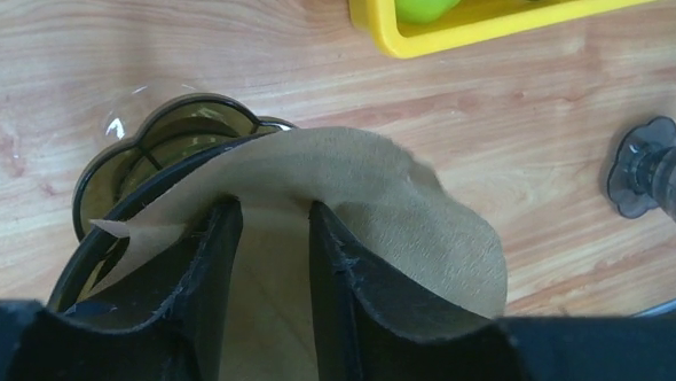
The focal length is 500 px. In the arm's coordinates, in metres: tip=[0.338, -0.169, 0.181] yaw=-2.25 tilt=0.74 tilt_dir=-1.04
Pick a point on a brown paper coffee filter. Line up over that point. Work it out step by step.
Brown paper coffee filter: at (340, 166)
Where the gripper would land: (269, 209)
Error right in the picture ≈ 0.013 m
Error up in the picture ≈ 0.017 m
Picture right, in the arm's axes = (cos(yaw), sin(yaw)) = (cos(-2.25), sin(-2.25)) = (-0.628, -0.778)
Picture up, in the arm's axes = (-sin(yaw), cos(yaw)) = (0.778, -0.628)
Move = error right × picture right + error up × picture up = 0.013 × (-0.628, -0.778) + 0.017 × (0.778, -0.628) = (0.005, -0.021) m
New position = tip + move = (0.338, -0.169) + (0.005, -0.021) = (0.343, -0.190) m
Length of the move = √(0.005² + (-0.021)²) = 0.022 m
Lined up to begin with (within 0.02 m)? 0.022 ≥ 0.02, so no
